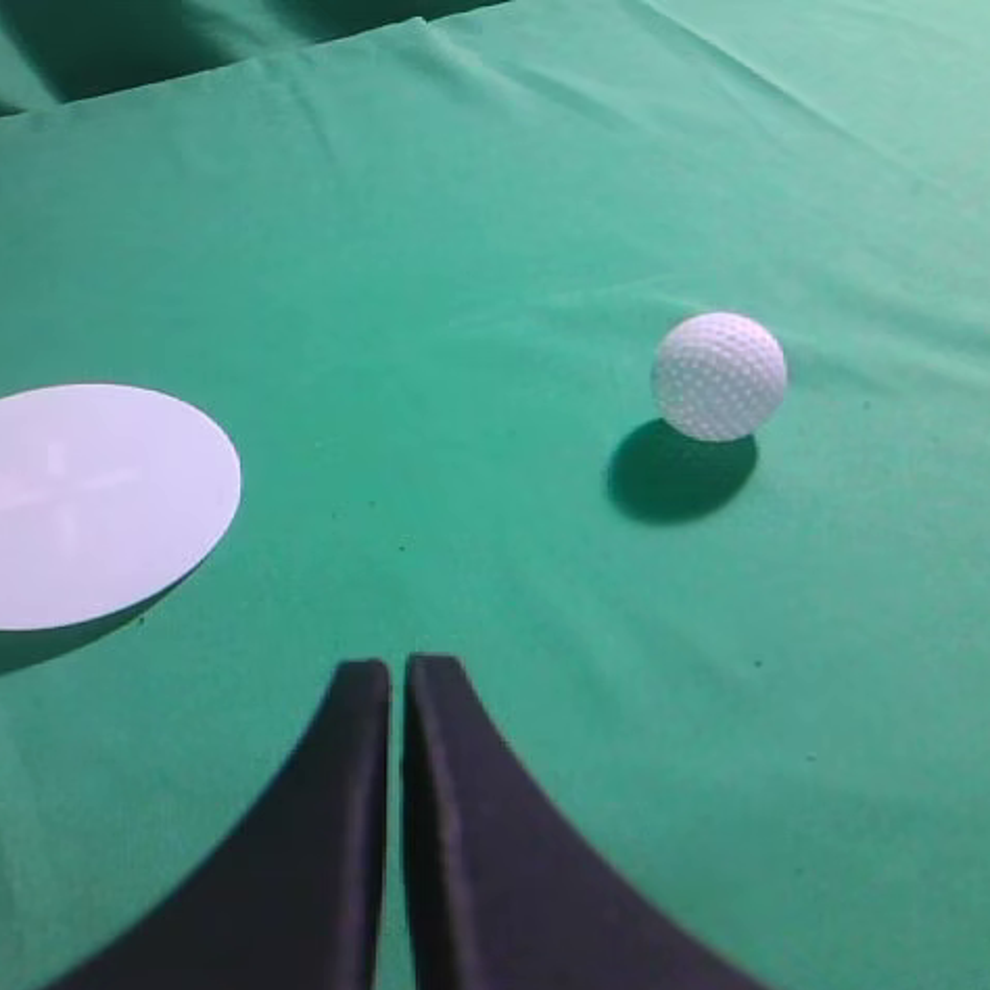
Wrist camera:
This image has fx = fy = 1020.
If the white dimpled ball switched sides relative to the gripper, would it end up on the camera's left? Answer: yes
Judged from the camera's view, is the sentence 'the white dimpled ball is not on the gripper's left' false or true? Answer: true
